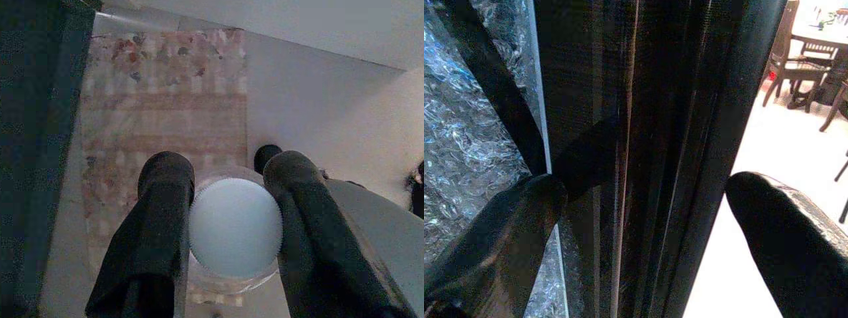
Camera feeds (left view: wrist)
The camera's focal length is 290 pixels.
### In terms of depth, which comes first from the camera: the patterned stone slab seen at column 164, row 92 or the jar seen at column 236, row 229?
jar

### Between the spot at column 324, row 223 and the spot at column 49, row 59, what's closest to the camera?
spot at column 324, row 223

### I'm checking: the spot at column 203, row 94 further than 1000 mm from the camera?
No

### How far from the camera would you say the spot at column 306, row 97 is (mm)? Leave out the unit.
595

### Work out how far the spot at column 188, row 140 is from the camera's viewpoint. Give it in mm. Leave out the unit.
642

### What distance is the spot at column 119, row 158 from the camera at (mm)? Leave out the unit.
668

